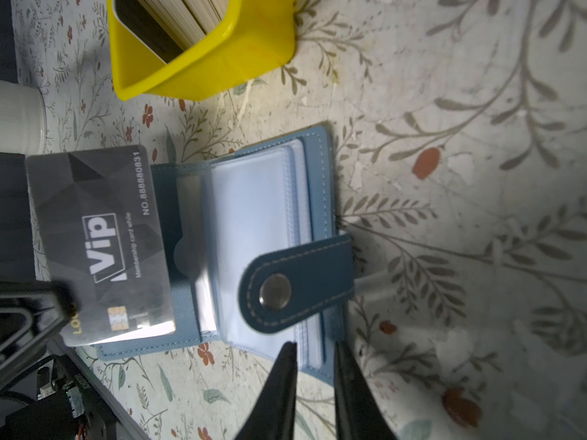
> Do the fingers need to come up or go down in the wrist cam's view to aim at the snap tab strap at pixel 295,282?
Up in the wrist-cam view.
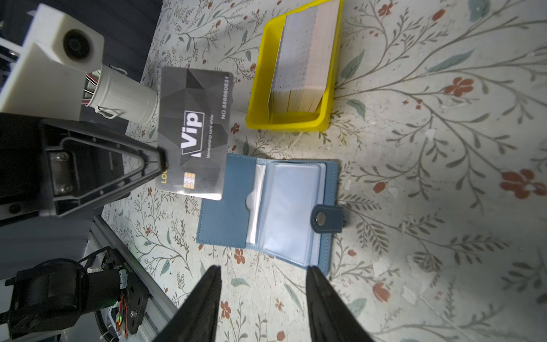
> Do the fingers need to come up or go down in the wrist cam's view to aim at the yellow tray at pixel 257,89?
Up in the wrist-cam view.
